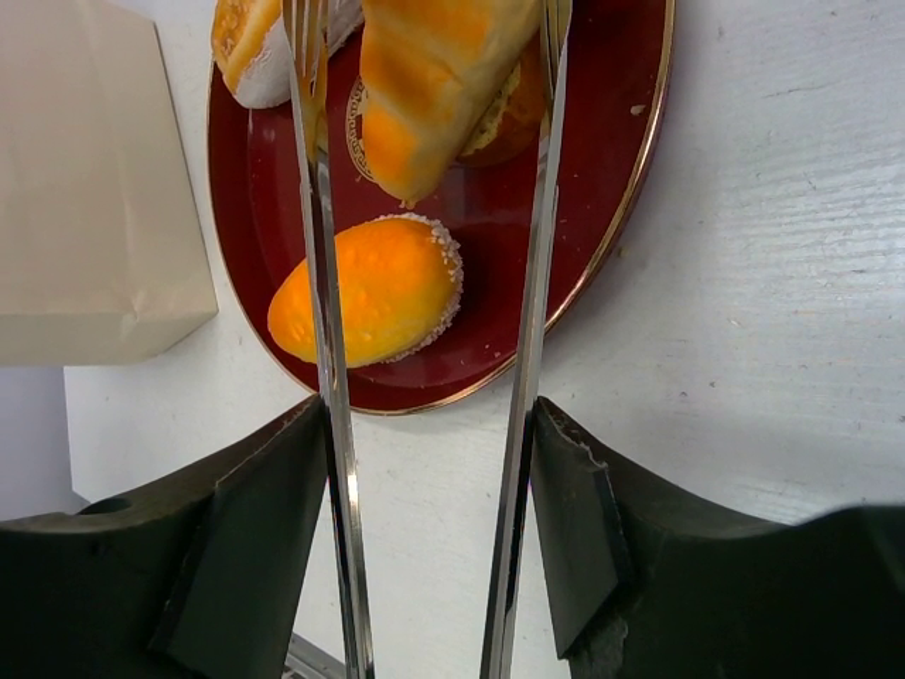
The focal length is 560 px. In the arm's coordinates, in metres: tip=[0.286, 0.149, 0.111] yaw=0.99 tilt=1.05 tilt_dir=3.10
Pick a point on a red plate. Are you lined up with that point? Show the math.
Red plate: at (620, 53)
Where the gripper would land if it went straight down: (598, 382)
Gap right in the image ≈ 0.012 m
Gap up in the image ≈ 0.123 m
Image right, in the arm's axes = (cos(yaw), sin(yaw)) = (cos(0.99), sin(0.99)) = (0.549, 0.836)
Image up, in the arm's axes = (-sin(yaw), cos(yaw)) = (-0.836, 0.549)
Move = gap right × image right + gap up × image up = 0.012 × (0.549, 0.836) + 0.123 × (-0.836, 0.549) = (-0.096, 0.078) m
Goal = tip + move = (0.286, 0.149) + (-0.096, 0.078) = (0.190, 0.227) m
Distance to move = √((-0.096)² + 0.078²) = 0.124 m
Lined up (within 0.02 m)? 0.124 ≥ 0.02, so no
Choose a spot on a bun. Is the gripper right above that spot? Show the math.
Bun: at (398, 262)
Where the gripper would land if it went straight down: (598, 382)
Gap right in the image ≈ -0.055 m
Gap up in the image ≈ 0.046 m
Image right, in the arm's axes = (cos(yaw), sin(yaw)) = (cos(0.99), sin(0.99)) = (0.549, 0.836)
Image up, in the arm's axes = (-sin(yaw), cos(yaw)) = (-0.836, 0.549)
Move = gap right × image right + gap up × image up = -0.055 × (0.549, 0.836) + 0.046 × (-0.836, 0.549) = (-0.069, -0.021) m
Goal = tip + move = (0.286, 0.149) + (-0.069, -0.021) = (0.217, 0.128) m
Distance to move = √((-0.069)² + (-0.021)²) = 0.072 m
Lined up (within 0.02 m)? 0.072 ≥ 0.02, so no
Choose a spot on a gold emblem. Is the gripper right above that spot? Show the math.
Gold emblem: at (349, 120)
Where the gripper would land if it went straight down: (598, 382)
Gap right in the image ≈ -0.144 m
Gap up in the image ≈ 0.133 m
Image right, in the arm's axes = (cos(yaw), sin(yaw)) = (cos(0.99), sin(0.99)) = (0.549, 0.836)
Image up, in the arm's axes = (-sin(yaw), cos(yaw)) = (-0.836, 0.549)
Move = gap right × image right + gap up × image up = -0.144 × (0.549, 0.836) + 0.133 × (-0.836, 0.549) = (-0.190, -0.047) m
Goal = tip + move = (0.286, 0.149) + (-0.190, -0.047) = (0.096, 0.102) m
Distance to move = √((-0.190)² + (-0.047)²) = 0.196 m
Lined up (within 0.02 m)? 0.196 ≥ 0.02, so no
